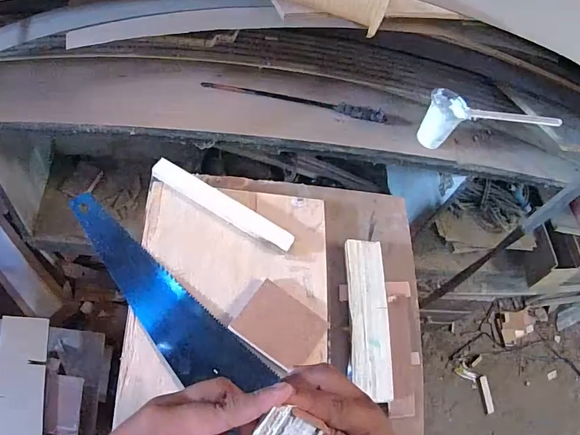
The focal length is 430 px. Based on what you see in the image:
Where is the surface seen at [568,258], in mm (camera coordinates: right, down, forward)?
(912, 127, 1154)

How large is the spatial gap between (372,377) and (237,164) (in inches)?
25.88

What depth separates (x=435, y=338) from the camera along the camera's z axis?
1603mm

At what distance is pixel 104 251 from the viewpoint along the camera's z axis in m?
0.504

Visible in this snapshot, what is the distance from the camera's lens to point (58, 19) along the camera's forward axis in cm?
46.4

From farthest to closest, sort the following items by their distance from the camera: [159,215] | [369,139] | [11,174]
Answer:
[11,174] > [369,139] > [159,215]

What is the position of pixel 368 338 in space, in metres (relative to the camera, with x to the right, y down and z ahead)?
(0.104, 0.154, 0.527)

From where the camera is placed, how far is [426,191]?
3.122 feet

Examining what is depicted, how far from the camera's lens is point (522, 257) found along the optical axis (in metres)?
1.180

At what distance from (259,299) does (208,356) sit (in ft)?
0.310

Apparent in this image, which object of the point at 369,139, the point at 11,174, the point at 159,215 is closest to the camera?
the point at 159,215

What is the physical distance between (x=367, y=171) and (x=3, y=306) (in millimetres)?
1273

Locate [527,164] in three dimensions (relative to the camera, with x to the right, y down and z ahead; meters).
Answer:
(0.507, -0.109, 0.788)

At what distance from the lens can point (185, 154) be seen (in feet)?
3.308

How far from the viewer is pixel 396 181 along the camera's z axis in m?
1.110

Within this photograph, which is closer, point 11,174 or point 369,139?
point 369,139

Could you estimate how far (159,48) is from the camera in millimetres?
635

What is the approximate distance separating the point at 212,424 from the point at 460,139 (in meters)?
0.710

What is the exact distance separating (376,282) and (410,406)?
0.583 ft

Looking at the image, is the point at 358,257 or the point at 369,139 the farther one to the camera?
the point at 369,139

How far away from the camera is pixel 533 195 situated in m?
1.251

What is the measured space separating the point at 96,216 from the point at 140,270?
0.331 feet
